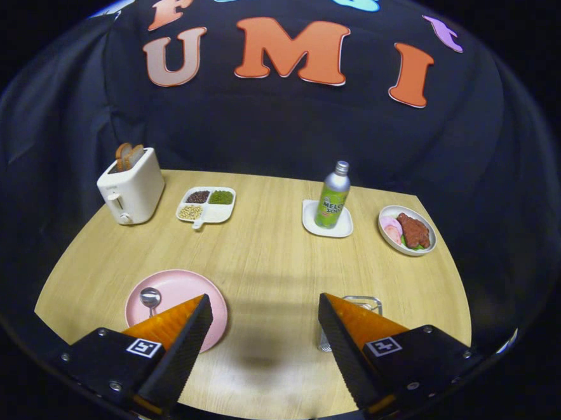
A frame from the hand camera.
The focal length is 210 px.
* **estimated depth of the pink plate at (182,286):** 13.6 in
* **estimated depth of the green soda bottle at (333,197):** 17.5 in
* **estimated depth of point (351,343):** 3.0 in
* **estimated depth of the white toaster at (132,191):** 16.0 in
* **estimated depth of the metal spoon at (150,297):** 11.9 in
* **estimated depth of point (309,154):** 28.2 in
